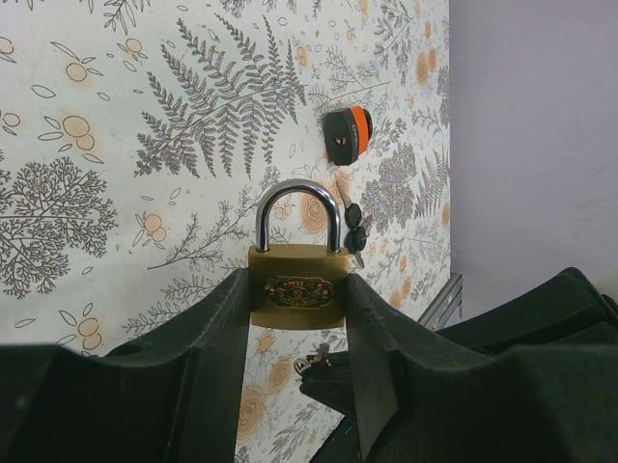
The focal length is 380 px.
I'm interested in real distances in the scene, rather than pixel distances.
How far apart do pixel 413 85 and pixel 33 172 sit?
42.5cm

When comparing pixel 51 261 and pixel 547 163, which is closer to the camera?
pixel 51 261

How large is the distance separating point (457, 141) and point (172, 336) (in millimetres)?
630

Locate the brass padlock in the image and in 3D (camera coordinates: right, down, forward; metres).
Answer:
[297,275], at (-0.001, 0.015, 0.137)

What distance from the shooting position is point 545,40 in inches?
20.07

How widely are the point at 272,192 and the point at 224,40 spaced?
151 mm

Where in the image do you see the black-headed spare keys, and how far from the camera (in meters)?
(352, 231), 0.372 meters

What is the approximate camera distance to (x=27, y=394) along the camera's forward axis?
0.105 feet

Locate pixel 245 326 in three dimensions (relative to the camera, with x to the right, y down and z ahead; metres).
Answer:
(-0.013, 0.022, 0.091)

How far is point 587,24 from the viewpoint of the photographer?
481 mm

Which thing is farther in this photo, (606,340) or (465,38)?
(465,38)

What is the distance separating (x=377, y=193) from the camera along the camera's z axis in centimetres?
41.3

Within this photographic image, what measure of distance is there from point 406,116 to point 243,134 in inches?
10.66

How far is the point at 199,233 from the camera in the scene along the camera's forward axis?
0.23 metres

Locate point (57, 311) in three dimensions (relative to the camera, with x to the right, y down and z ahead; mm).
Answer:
(-112, 35, 173)

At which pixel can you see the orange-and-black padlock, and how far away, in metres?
[348, 133], 0.312 metres

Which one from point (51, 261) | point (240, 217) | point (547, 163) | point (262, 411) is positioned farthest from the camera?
point (547, 163)

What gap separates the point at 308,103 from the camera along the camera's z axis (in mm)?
304

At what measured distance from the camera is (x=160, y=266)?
21.3 cm

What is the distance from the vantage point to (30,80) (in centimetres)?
15.6
